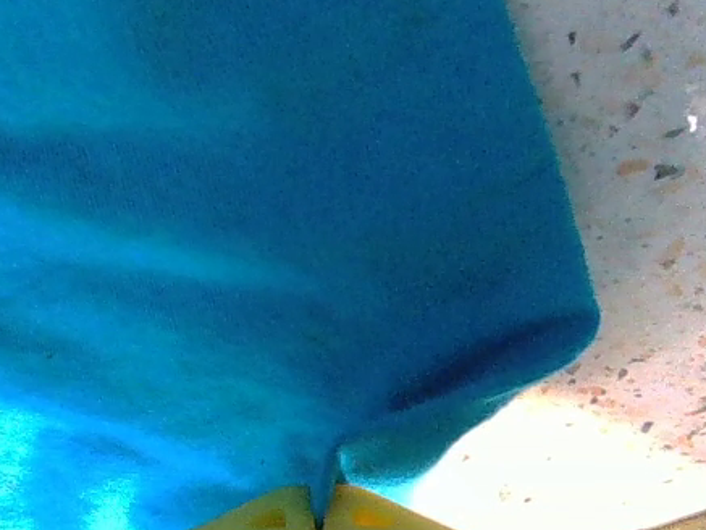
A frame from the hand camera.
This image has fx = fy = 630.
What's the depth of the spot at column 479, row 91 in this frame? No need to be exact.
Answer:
about 7 cm
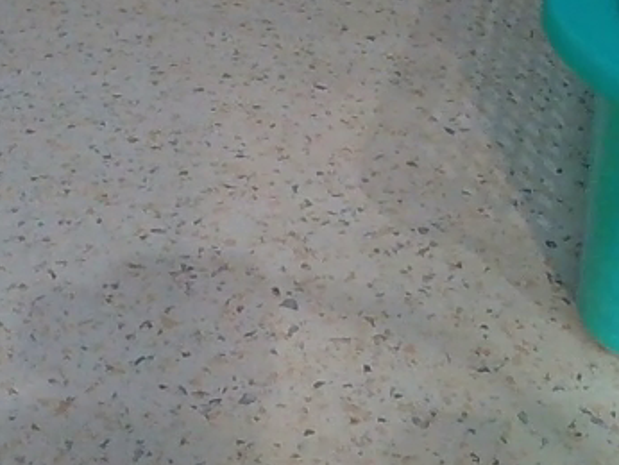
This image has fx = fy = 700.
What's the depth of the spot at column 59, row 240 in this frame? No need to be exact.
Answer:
about 23 cm
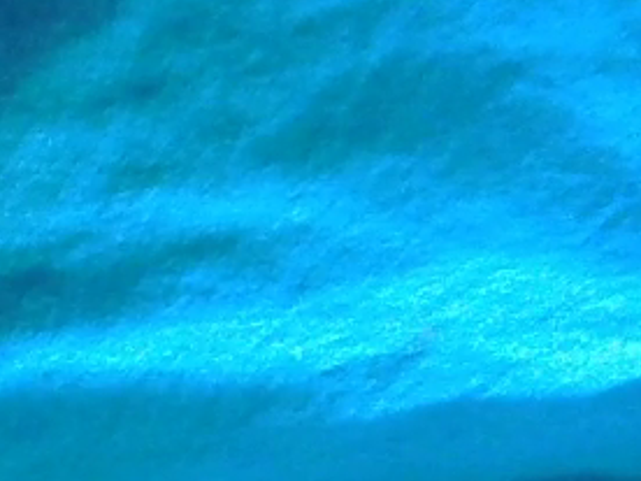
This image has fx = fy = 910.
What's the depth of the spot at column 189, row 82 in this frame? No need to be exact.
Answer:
about 10 cm
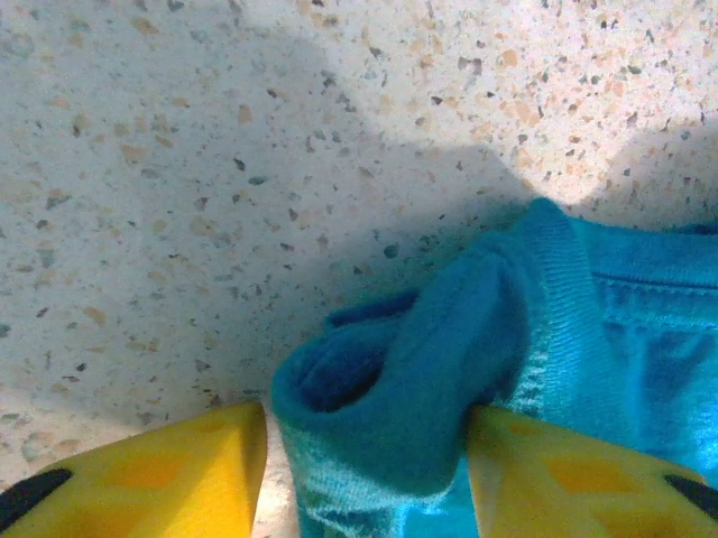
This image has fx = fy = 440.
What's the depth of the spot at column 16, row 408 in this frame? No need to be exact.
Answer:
about 8 cm
